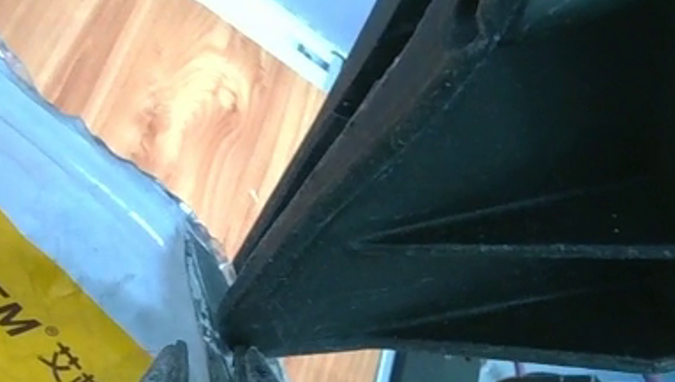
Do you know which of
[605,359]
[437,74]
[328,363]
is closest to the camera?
[437,74]

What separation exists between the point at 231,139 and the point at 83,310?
0.343 metres

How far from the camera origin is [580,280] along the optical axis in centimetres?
13.2

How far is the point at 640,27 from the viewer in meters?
0.103

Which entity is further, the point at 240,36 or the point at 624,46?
the point at 240,36

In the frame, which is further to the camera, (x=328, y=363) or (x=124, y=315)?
(x=328, y=363)

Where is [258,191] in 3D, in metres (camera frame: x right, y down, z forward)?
(-0.051, 0.000, 0.484)

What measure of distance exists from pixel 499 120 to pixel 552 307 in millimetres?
39

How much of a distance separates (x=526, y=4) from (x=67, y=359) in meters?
0.110

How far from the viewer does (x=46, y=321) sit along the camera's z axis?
0.473 feet

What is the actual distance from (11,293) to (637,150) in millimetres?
111

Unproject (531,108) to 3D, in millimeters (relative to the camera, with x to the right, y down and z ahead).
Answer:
(26, -11, 111)

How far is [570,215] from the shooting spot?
0.393 feet

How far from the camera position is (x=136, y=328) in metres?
0.146

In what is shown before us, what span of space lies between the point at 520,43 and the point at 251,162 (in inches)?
15.39

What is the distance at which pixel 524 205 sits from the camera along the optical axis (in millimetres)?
122

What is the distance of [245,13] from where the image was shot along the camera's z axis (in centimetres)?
55.2

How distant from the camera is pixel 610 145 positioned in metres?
0.116

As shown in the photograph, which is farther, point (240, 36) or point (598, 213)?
point (240, 36)

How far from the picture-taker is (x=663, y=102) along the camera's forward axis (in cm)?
10.5

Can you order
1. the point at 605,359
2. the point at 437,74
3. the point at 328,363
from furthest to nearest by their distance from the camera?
the point at 328,363 > the point at 605,359 > the point at 437,74

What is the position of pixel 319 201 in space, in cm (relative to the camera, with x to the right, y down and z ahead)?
(-0.3, 0.2, 12.1)
